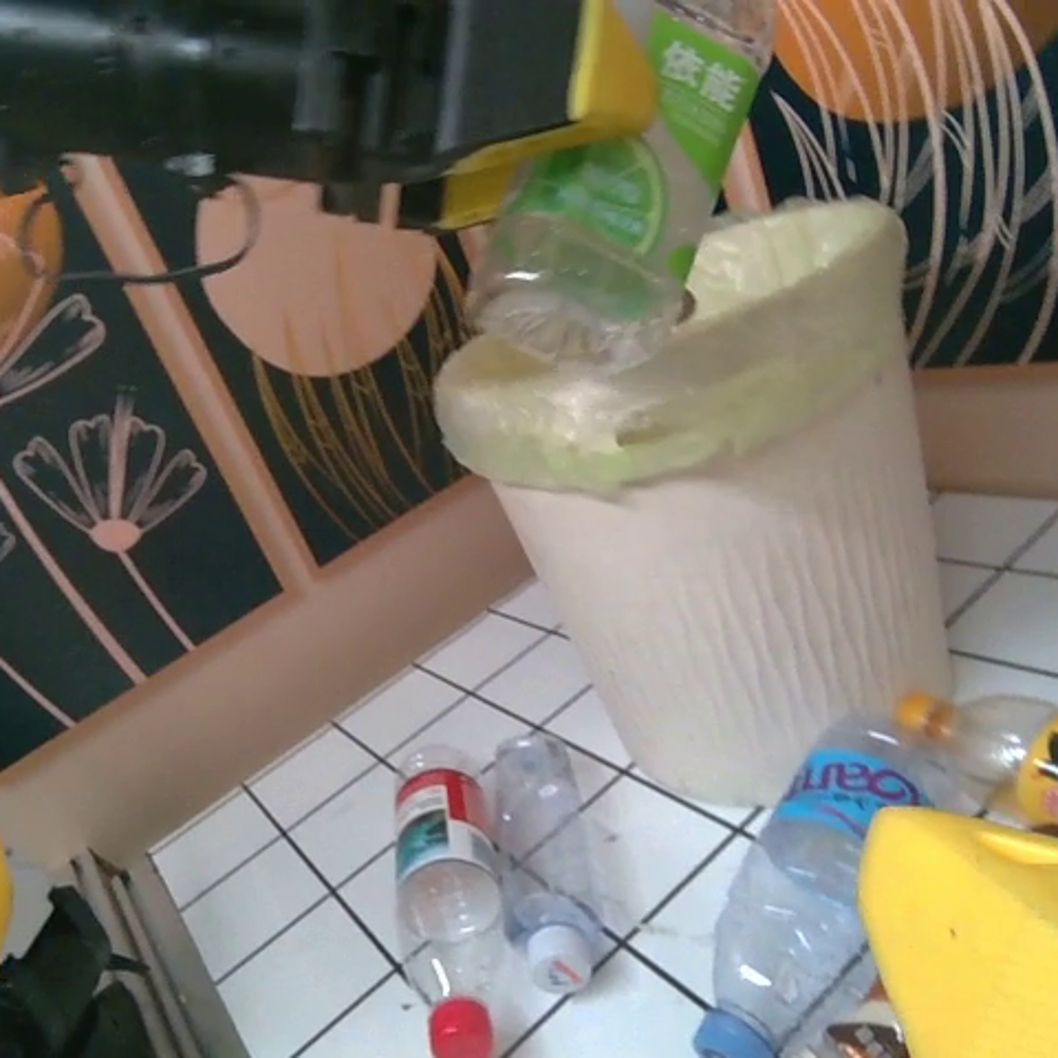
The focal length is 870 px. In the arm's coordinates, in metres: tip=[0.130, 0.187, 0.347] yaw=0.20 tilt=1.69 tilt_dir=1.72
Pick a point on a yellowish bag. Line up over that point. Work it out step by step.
Yellowish bag: at (587, 419)
Where the gripper would land: below the image
Gap right in the image ≈ 0.066 m
Gap up in the image ≈ 0.330 m
Image right, in the arm's axes = (cos(yaw), sin(yaw)) = (cos(0.20), sin(0.20)) = (0.980, 0.199)
Image up, in the arm's axes = (-sin(yaw), cos(yaw)) = (-0.199, 0.980)
Move = gap right × image right + gap up × image up = 0.066 × (0.980, 0.199) + 0.330 × (-0.199, 0.980) = (-0.001, 0.337) m
New position = tip + move = (0.130, 0.187) + (-0.001, 0.337) = (0.129, 0.524) m
Distance to move = √((-0.001)² + 0.337²) = 0.337 m
Lined up before the move (within 0.02 m)? 0.337 ≥ 0.02, so no
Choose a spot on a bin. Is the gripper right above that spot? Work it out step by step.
Bin: at (743, 596)
Where the gripper would land: below the image
Gap right in the image ≈ 0.112 m
Gap up in the image ≈ 0.341 m
Image right, in the arm's axes = (cos(yaw), sin(yaw)) = (cos(0.20), sin(0.20)) = (0.980, 0.199)
Image up, in the arm's axes = (-sin(yaw), cos(yaw)) = (-0.199, 0.980)
Move = gap right × image right + gap up × image up = 0.112 × (0.980, 0.199) + 0.341 × (-0.199, 0.980) = (0.042, 0.356) m
New position = tip + move = (0.130, 0.187) + (0.042, 0.356) = (0.172, 0.543) m
Distance to move = √(0.042² + 0.356²) = 0.358 m
Lined up (within 0.02 m)? 0.358 ≥ 0.02, so no
